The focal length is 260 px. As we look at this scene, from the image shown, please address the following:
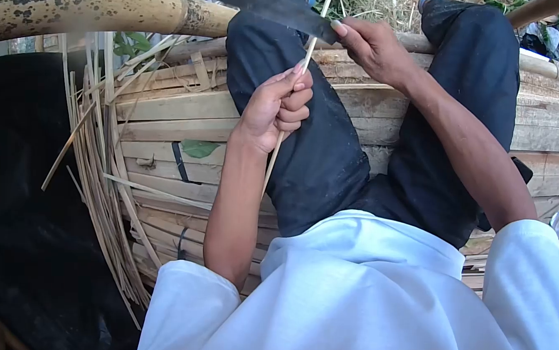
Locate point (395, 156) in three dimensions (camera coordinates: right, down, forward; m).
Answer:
(0.185, -0.026, 0.378)

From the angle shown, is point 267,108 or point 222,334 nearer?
point 222,334

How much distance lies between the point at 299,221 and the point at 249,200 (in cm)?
9.5

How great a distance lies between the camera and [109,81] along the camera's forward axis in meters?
0.585

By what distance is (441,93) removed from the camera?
0.261 metres

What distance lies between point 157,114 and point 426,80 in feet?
1.881

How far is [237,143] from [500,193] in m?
0.336

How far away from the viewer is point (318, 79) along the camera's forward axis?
354 mm

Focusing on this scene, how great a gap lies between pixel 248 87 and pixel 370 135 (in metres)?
0.221

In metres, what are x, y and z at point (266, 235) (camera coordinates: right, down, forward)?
(-0.034, 0.156, 0.645)

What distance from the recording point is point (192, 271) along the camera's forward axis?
30.8cm

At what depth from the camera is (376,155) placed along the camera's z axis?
0.448 metres

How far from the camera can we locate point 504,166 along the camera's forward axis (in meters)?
0.206

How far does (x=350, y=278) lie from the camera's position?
287 mm

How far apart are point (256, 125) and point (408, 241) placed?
0.263m

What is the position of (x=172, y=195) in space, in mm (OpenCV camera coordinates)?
(-291, 61, 650)

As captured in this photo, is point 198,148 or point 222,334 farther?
point 198,148

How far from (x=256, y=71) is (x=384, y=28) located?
0.185m

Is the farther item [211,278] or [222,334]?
[211,278]

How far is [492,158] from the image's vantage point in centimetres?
21.4

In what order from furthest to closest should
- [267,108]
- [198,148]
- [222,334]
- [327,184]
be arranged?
[198,148]
[327,184]
[267,108]
[222,334]

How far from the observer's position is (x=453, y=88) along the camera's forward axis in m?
0.277

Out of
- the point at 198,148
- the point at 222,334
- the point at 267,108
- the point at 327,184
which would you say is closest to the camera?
the point at 222,334
